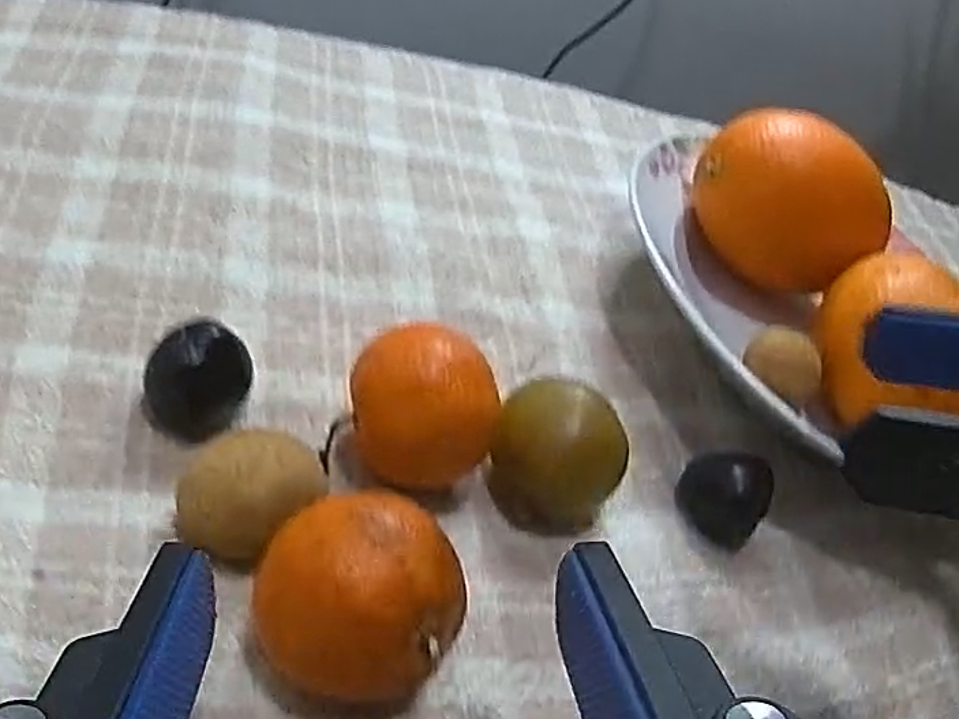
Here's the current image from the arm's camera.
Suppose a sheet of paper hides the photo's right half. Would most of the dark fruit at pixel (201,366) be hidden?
No.
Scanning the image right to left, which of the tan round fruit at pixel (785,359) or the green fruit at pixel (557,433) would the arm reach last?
The green fruit.
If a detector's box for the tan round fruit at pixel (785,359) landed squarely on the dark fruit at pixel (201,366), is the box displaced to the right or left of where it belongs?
Left.
